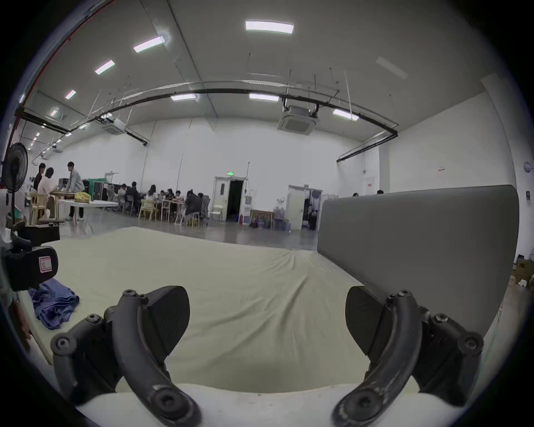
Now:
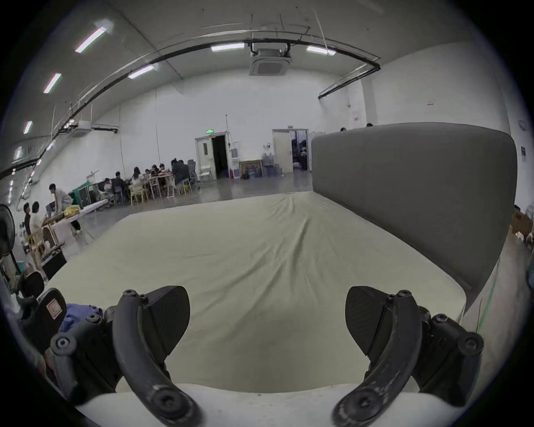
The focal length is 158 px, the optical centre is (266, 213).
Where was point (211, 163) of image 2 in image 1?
[224, 204]
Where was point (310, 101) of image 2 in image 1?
[328, 163]
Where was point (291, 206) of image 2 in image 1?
[292, 262]
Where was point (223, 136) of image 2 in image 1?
[241, 181]
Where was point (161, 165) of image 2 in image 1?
[177, 191]
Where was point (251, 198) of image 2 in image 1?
[254, 247]
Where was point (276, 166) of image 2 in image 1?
[285, 221]
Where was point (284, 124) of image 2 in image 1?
[300, 181]
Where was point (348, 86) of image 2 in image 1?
[366, 152]
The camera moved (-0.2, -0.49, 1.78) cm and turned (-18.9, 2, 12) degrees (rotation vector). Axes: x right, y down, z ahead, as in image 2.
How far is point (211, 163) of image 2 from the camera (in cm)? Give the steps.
Same point in image 1: (224, 204)
Lens distortion: small
Without the rotation = (224, 204) rotated by (18.9, -2, -12) degrees = (208, 159)
Disparity in y = 159 − 163 = -4 px, too small to triangulate
Estimated depth ≈ 669.6 cm
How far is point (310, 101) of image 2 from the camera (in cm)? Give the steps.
Same point in image 1: (328, 163)
Lens distortion: too large to triangulate
Estimated depth ≈ 619.5 cm
